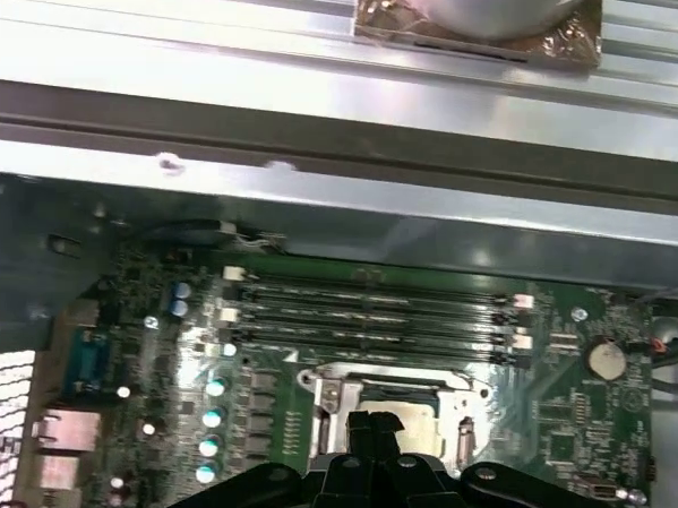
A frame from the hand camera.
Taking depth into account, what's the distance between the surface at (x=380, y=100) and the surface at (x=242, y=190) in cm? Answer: 21.4 cm
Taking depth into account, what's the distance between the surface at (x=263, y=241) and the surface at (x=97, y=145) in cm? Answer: 12.9 cm
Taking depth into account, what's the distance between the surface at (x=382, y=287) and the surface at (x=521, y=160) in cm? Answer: 15.0 cm
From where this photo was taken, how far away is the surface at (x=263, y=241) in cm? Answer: 21.8 cm
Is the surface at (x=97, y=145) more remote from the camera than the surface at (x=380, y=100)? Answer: No
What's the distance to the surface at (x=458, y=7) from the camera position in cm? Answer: 26.4 cm
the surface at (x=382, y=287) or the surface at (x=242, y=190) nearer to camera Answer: The surface at (x=242, y=190)
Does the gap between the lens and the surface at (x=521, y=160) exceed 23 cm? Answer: No
